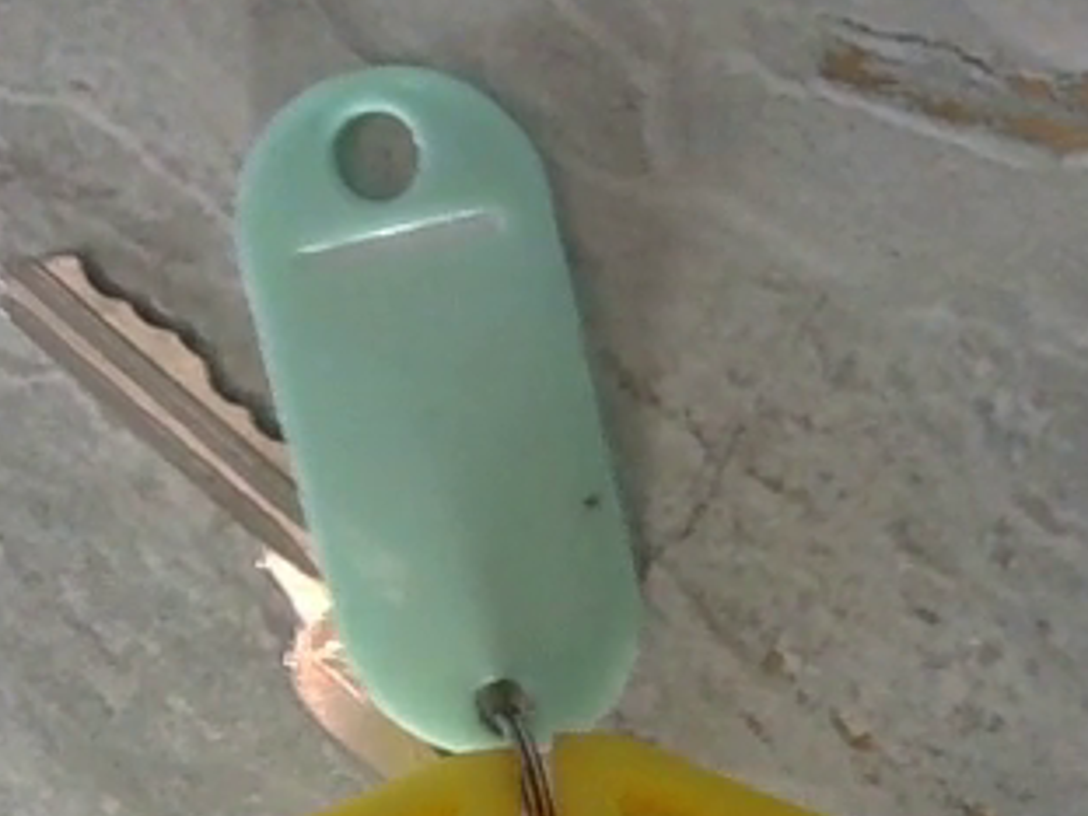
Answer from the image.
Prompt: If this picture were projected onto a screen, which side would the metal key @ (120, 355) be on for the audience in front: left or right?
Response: Left.

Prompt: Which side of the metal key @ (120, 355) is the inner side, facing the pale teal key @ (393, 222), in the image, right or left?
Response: Right.

